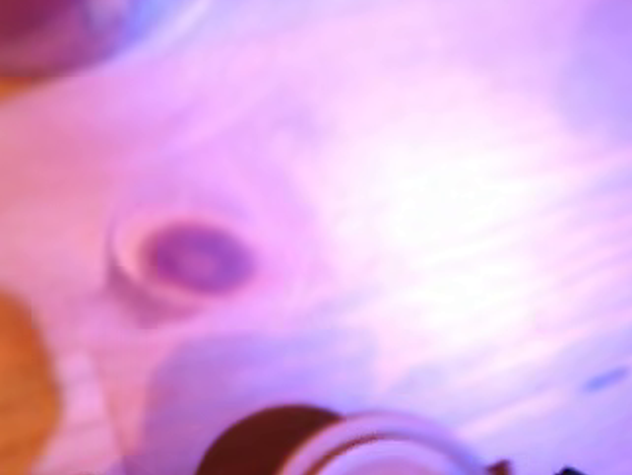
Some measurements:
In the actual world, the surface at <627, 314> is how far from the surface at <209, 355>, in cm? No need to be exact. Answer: 7 centimetres.
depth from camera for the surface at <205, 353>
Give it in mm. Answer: 138 millimetres.
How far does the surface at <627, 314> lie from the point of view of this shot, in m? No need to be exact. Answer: 0.15 metres.
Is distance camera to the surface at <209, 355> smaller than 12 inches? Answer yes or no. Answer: Yes.
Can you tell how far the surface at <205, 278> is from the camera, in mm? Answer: 139 millimetres.
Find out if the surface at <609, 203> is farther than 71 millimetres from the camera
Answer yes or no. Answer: Yes.
